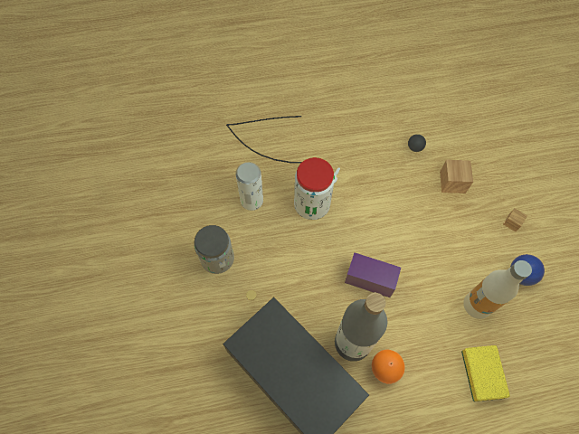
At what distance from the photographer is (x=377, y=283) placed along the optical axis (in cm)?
105.0

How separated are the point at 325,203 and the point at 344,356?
0.320m

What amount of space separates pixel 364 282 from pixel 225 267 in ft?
0.962

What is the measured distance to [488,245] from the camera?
114.9cm

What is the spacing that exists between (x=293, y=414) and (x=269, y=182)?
52.9 centimetres

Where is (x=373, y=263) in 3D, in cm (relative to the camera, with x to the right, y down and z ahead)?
(17.4, 9.7, 106.8)

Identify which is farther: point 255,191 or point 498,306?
point 255,191

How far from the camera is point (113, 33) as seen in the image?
4.629 ft

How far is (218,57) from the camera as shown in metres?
1.376

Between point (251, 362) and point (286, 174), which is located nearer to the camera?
point (251, 362)

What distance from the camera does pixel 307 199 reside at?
1.081 metres

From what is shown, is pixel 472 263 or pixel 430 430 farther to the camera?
pixel 472 263

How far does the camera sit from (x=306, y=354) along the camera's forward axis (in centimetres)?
96.4

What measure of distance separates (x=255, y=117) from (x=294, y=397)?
0.686m

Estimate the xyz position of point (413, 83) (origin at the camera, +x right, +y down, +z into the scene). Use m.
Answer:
(0.324, -0.348, 1.342)

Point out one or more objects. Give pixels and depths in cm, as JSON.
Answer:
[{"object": "ball", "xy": [416, 143], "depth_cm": 121.8}, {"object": "jar", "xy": [213, 249], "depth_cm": 102.9}]

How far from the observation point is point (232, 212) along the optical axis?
118.2 centimetres

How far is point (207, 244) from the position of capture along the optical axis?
1.033 meters
